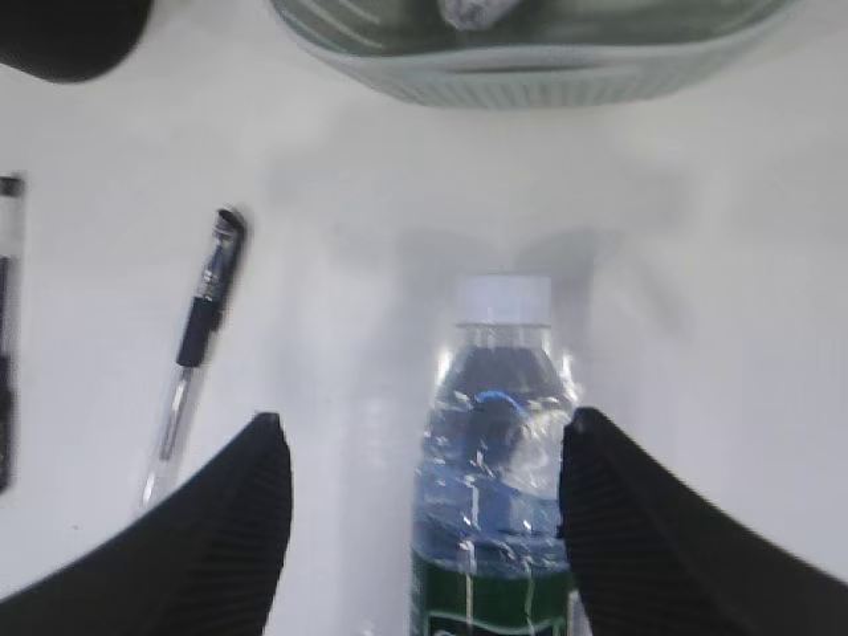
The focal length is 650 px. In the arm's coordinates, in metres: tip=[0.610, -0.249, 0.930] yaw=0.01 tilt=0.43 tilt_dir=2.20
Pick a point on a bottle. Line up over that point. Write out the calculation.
Bottle: at (498, 437)
Going straight down, the gripper lands at: (490, 348)
Offset right in the image ≈ 0.004 m
Offset up in the image ≈ -0.028 m
Image right, in the arm's axes = (cos(yaw), sin(yaw)) = (cos(0.01), sin(0.01)) = (1.000, 0.010)
Image up, in the arm's axes = (-sin(yaw), cos(yaw)) = (-0.010, 1.000)
Move = offset right × image right + offset up × image up = 0.004 × (1.000, 0.010) + (-0.028) × (-0.010, 1.000) = (0.004, -0.028) m
Goal = tip + move = (0.610, -0.249) + (0.004, -0.028) = (0.614, -0.277) m
Length of the move = √(0.004² + (-0.028)²) = 0.028 m
Lined up before the move (within 0.02 m)? 0.028 ≥ 0.02, so no
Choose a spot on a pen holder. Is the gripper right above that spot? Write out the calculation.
Pen holder: at (68, 33)
Going straight down, the gripper lands at: (490, 348)
Offset right in the image ≈ -0.175 m
Offset up in the image ≈ 0.119 m
Image right, in the arm's axes = (cos(yaw), sin(yaw)) = (cos(0.01), sin(0.01)) = (1.000, 0.010)
Image up, in the arm's axes = (-sin(yaw), cos(yaw)) = (-0.010, 1.000)
Move = offset right × image right + offset up × image up = -0.175 × (1.000, 0.010) + 0.119 × (-0.010, 1.000) = (-0.176, 0.117) m
Goal = tip + move = (0.610, -0.249) + (-0.176, 0.117) = (0.434, -0.132) m
Length of the move = √((-0.176)² + 0.117²) = 0.211 m
Lined up (within 0.02 m)? 0.211 ≥ 0.02, so no
